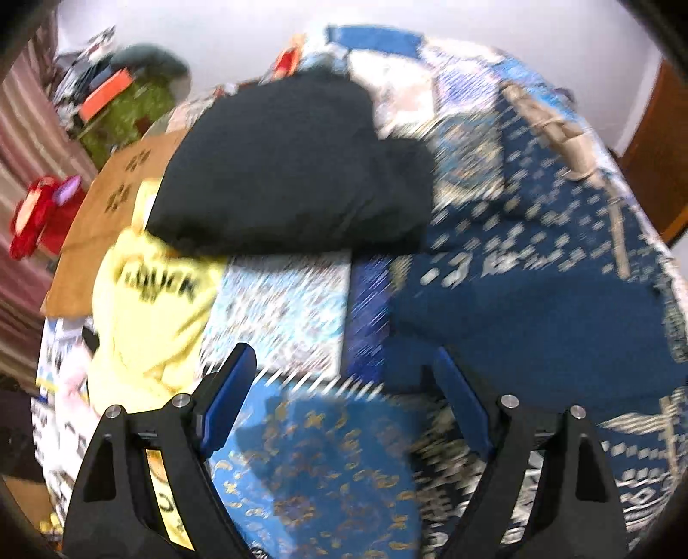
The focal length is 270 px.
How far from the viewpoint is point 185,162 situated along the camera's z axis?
19.1 cm

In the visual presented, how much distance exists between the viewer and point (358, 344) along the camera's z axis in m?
0.197

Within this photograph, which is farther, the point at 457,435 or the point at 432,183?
the point at 432,183

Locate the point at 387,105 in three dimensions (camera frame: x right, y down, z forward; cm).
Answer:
(7.0, -28.3, 36.5)

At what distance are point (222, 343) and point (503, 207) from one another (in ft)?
0.892

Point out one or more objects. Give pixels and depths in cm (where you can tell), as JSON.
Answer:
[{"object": "navy hoodie", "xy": [537, 310], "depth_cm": 15.7}, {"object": "patchwork bedspread", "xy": [283, 310], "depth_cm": 22.0}, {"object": "folded black garment", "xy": [292, 171], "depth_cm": 19.8}, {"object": "orange box", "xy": [107, 92]}]

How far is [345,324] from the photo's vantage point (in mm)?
208

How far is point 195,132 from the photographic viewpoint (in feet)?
0.699

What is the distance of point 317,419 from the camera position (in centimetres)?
16.6

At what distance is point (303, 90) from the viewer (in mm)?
234

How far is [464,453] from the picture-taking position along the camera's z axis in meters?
0.131

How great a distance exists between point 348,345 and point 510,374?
12.0 cm

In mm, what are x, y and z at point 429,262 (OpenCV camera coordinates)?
(68, -12, 205)

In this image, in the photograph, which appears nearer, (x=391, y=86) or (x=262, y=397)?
(x=262, y=397)

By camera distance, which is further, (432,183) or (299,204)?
(432,183)

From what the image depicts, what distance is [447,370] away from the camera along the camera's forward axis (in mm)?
94

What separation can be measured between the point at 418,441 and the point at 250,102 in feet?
1.142

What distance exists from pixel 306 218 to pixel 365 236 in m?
0.051
